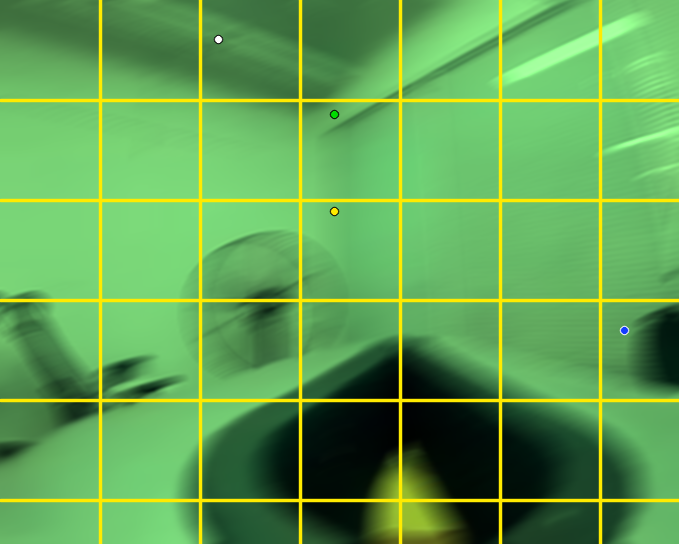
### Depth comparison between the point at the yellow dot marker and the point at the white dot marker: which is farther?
the point at the yellow dot marker

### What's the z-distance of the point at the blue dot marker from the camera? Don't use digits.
one hundred twelve centimetres

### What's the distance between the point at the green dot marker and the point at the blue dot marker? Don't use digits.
two hundred thirty-two centimetres

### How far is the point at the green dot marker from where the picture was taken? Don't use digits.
two hundred fifty-nine centimetres

